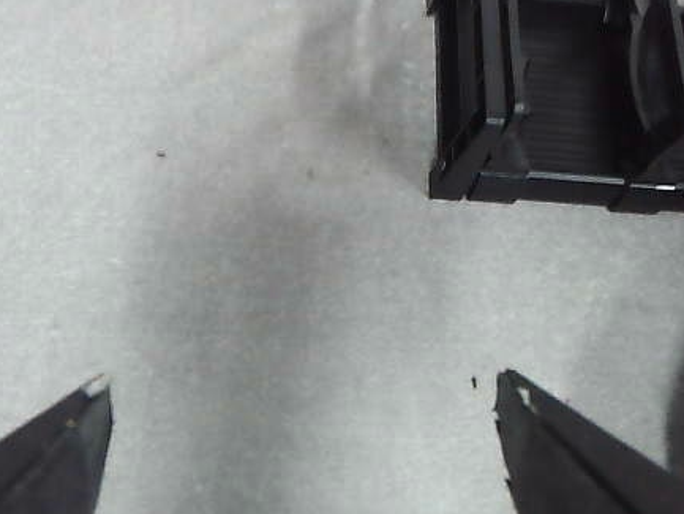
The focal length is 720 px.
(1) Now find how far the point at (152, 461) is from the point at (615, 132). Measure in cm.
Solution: Approximately 27.9 centimetres
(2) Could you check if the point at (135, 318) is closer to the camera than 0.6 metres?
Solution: Yep
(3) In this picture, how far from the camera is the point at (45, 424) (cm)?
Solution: Approximately 10.3 centimetres
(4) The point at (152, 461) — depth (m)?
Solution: Approximately 0.302 metres
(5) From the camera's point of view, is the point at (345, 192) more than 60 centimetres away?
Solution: Nope
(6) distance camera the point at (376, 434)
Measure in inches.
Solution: Approximately 12.6 inches
